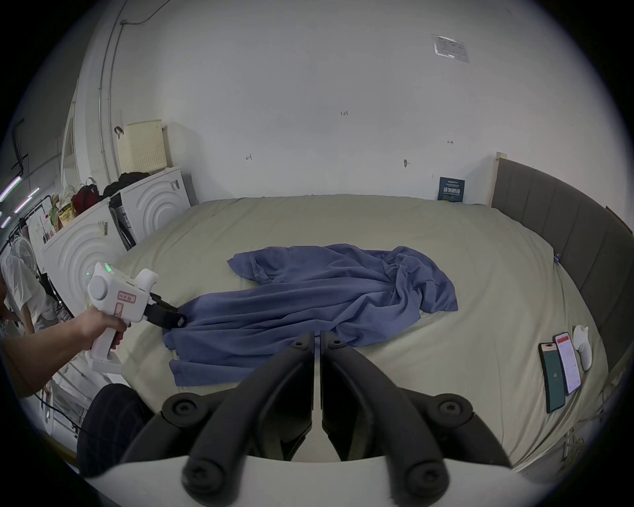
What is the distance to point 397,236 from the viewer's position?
1.840ft

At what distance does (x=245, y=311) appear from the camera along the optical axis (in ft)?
1.110

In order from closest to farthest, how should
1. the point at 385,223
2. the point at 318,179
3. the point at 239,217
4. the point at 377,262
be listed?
the point at 377,262
the point at 385,223
the point at 239,217
the point at 318,179

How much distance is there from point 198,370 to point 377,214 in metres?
0.753

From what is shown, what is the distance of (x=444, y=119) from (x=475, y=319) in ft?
3.425

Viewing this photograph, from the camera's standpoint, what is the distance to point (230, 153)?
3.616 feet

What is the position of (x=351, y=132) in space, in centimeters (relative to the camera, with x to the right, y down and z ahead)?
(18.9, -67.1, 89.1)

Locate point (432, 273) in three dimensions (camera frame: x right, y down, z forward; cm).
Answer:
(25.7, 4.3, 36.5)

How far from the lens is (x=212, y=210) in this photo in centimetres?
100.1

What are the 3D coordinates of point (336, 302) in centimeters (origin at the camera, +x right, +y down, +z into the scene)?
(3.6, 8.9, 33.5)

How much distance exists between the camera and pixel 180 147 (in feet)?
3.708

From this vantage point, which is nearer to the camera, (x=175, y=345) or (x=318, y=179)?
(x=175, y=345)

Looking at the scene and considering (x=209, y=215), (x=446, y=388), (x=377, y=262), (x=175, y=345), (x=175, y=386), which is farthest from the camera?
(x=209, y=215)

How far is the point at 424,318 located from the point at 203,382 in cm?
41.0

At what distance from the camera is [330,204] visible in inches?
34.21

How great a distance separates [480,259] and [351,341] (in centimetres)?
45.0

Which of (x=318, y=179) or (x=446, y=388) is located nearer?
(x=446, y=388)

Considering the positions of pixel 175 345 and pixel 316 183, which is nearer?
pixel 175 345

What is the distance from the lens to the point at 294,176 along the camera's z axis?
110.6 centimetres

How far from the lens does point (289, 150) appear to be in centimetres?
101.8

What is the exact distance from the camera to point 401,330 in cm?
28.1

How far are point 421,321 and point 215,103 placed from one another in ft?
5.245

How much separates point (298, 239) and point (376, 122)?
2.639ft
